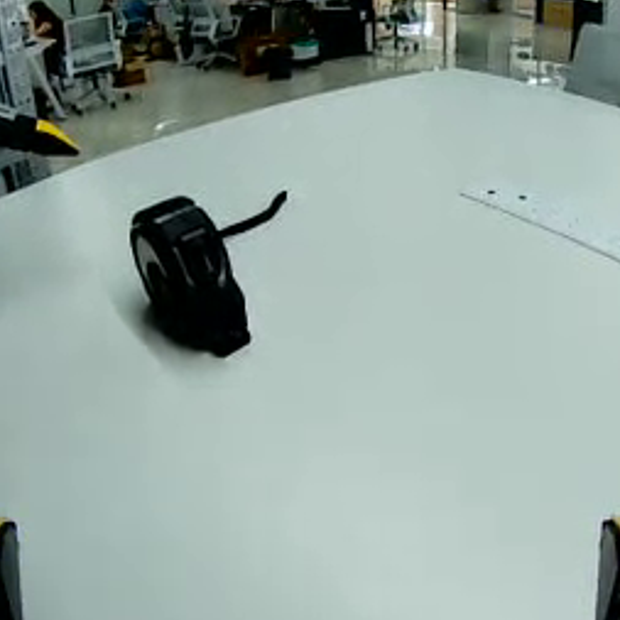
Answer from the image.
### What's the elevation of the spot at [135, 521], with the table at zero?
Measured up from the table, the spot at [135, 521] is at 0.0 inches.

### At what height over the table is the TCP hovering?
The tool tip's height over the table is 4.0 inches.

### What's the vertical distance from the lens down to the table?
The lens's height over the table is 8.8 inches.

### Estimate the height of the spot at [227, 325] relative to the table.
Relative to the table, the height of the spot at [227, 325] is 0.7 inches.

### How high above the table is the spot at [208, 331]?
The spot at [208, 331] is 0.6 inches above the table.

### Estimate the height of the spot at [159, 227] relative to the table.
Relative to the table, the height of the spot at [159, 227] is 3.2 inches.

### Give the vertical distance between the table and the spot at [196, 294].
Measured up from the table, the spot at [196, 294] is at 1.6 inches.

